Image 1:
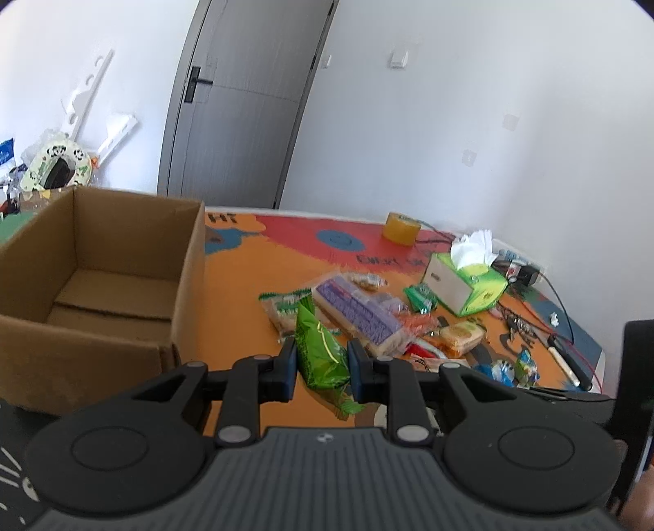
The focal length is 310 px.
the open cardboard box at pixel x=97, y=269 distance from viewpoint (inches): 10.7
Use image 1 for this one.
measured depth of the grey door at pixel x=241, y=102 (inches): 63.8
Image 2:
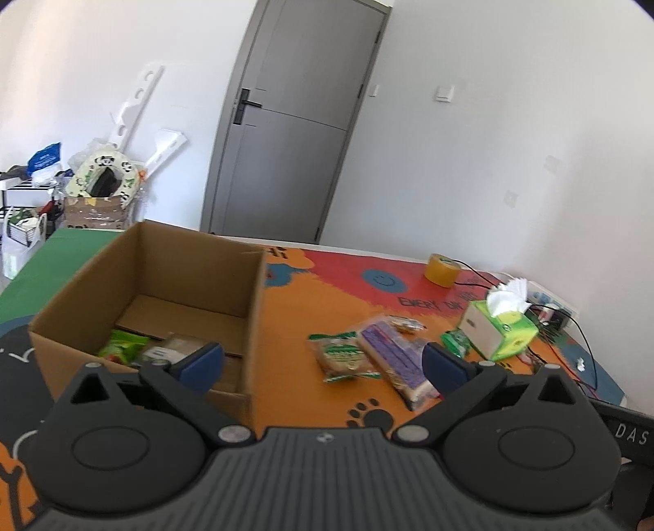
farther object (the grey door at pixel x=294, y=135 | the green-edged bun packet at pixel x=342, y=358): grey door
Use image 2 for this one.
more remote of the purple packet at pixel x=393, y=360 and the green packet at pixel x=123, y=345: purple packet
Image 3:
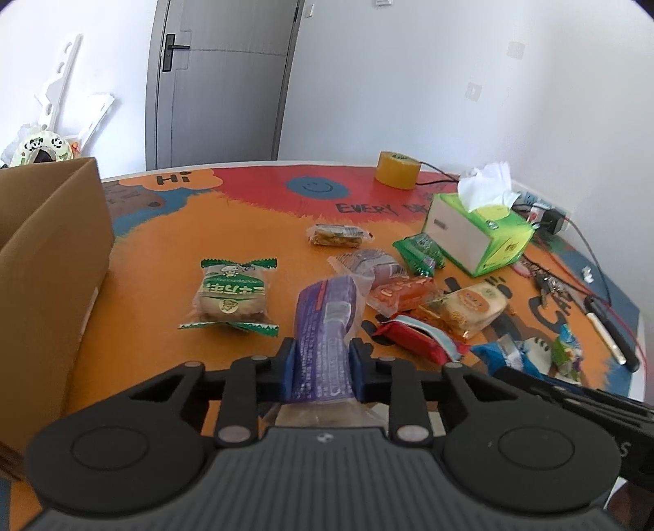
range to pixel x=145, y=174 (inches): 15.8
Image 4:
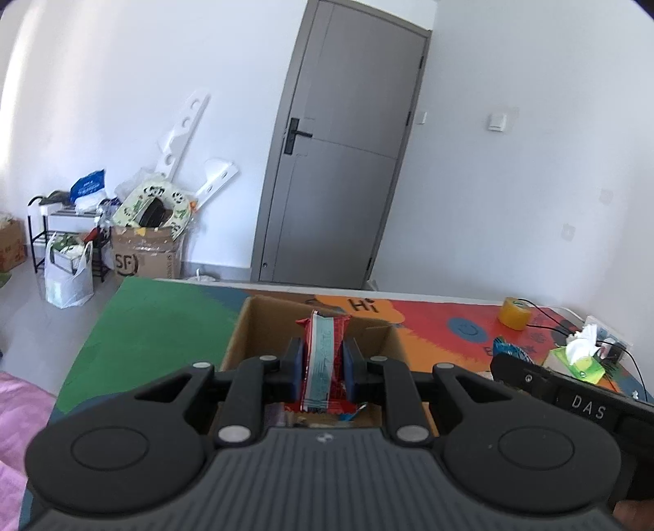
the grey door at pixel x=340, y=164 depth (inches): 72.7
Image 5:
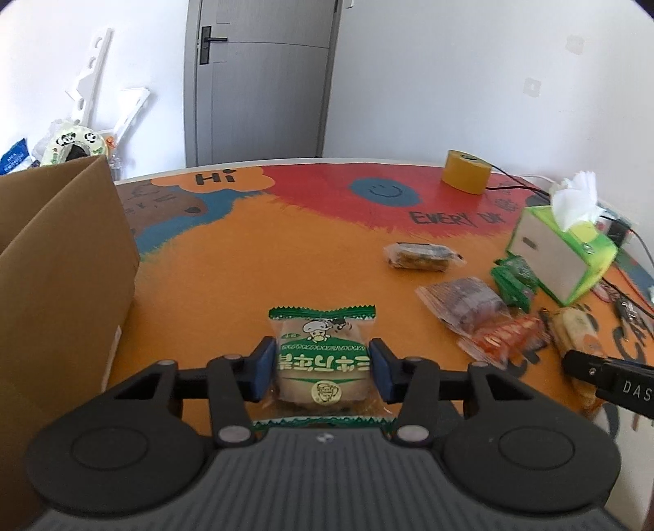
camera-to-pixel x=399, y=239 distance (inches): 11.2
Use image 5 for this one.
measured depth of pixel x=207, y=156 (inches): 63.5
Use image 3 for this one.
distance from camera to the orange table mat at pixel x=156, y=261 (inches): 9.6
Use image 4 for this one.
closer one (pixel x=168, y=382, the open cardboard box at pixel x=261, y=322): pixel x=168, y=382
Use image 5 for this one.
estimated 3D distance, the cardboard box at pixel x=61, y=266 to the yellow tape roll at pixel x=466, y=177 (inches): 19.3
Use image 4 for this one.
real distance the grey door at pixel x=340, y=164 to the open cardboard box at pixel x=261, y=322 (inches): 67.6
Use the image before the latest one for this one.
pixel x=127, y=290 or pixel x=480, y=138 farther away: pixel x=480, y=138
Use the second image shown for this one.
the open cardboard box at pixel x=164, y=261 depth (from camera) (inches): 12.2
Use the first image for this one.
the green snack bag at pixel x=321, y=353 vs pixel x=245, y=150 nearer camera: green snack bag at pixel x=321, y=353
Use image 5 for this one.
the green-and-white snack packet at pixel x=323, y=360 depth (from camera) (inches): 4.8
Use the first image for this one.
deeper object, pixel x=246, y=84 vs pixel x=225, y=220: pixel x=246, y=84
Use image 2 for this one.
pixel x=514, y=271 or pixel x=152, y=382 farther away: pixel x=514, y=271
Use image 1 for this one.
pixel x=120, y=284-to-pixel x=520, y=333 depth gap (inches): 6.8
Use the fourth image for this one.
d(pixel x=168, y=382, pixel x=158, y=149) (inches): 73.2
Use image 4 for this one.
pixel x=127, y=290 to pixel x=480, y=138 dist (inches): 58.6
